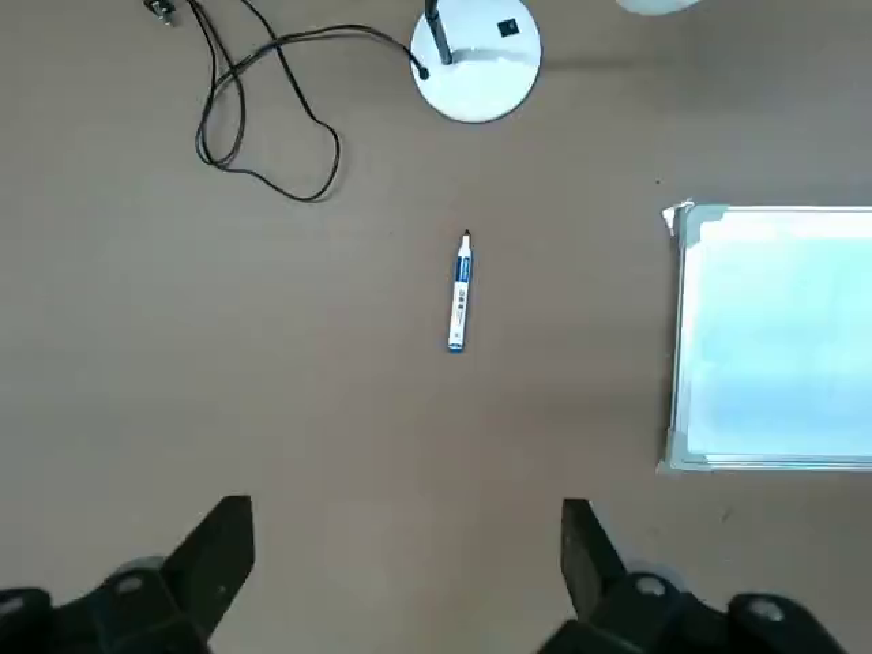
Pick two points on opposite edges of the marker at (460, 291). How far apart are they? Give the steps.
Real size ≈ 13.3 cm
Opposite edges: (455, 350), (467, 231)
Apparent size = √((467 − 455)² + (350 − 231)²) = 120 px
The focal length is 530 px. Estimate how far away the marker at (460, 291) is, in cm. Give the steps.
Depth = focal length × real size / apparent size = 530 × 13.3 / 120 = 58.7 cm
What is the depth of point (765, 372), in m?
0.585
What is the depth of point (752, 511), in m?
0.611
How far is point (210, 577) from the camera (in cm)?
11.5
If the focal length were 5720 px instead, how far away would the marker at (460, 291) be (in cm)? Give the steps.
Depth = focal length × real size / apparent size = 5720 × 13.3 / 120 = 634.0 cm
